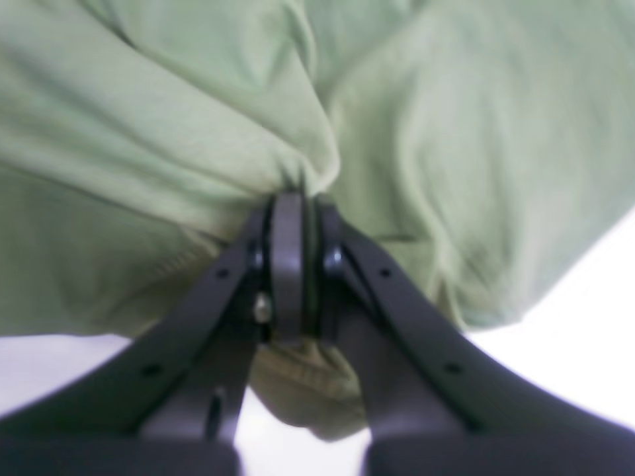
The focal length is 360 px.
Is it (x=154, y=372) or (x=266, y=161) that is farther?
(x=266, y=161)

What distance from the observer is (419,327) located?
67 millimetres

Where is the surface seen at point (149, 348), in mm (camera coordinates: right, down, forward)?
(-29, 19, 61)

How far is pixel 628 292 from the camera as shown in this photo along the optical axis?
0.182 metres

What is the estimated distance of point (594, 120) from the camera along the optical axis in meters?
0.156

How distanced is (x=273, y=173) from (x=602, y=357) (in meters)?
0.185

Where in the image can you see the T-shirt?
(80,165)

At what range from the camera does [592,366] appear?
18.2 centimetres

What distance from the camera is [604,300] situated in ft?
0.595

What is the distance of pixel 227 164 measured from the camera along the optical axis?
0.123 metres

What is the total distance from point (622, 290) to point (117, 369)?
0.722 ft

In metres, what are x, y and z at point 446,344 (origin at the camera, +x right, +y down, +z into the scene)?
(0.022, 0.018, 0.063)

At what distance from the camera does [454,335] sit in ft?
0.215

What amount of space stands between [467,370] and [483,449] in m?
0.019

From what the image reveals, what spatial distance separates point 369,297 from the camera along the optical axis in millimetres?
79

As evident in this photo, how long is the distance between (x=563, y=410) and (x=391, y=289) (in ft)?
0.114

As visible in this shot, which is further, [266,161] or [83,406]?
[266,161]
